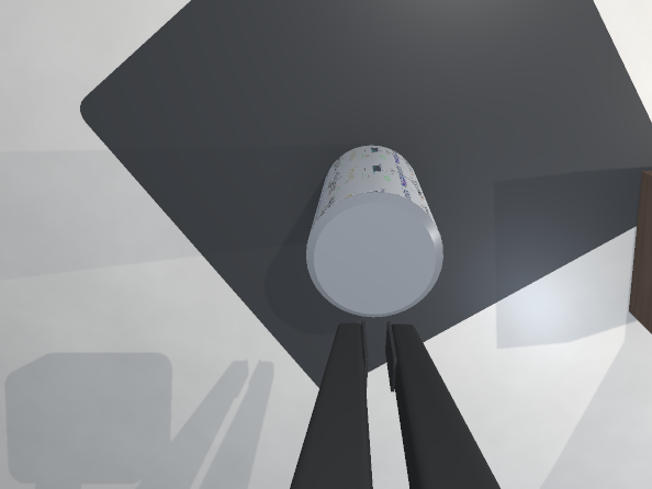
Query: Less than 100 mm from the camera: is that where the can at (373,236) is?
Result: no
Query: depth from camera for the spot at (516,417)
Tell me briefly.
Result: Roughly 407 mm.
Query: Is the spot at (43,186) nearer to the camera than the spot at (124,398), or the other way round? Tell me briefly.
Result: The spot at (43,186) is nearer.
